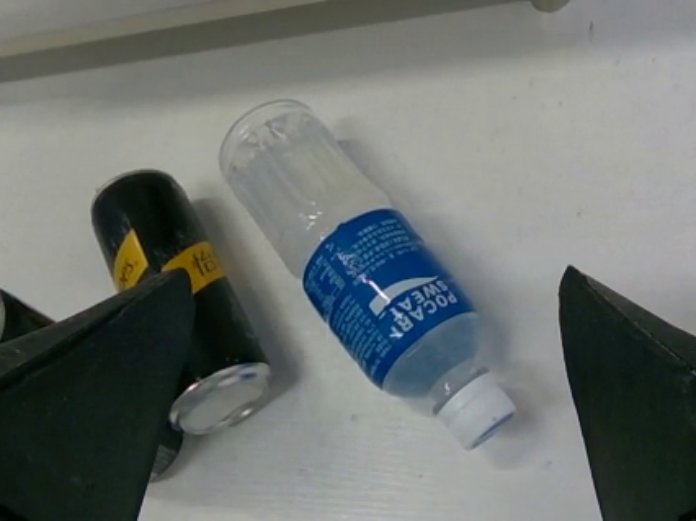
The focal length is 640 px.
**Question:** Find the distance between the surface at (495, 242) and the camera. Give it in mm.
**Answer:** 350 millimeters

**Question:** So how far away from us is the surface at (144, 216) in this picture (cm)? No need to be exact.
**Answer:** 36 centimeters

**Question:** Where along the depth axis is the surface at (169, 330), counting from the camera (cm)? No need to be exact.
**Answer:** 14 centimeters

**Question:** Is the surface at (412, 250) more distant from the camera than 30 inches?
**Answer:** no

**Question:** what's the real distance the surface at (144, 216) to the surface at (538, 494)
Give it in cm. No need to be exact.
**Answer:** 25 centimeters

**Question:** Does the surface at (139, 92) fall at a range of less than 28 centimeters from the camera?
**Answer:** no

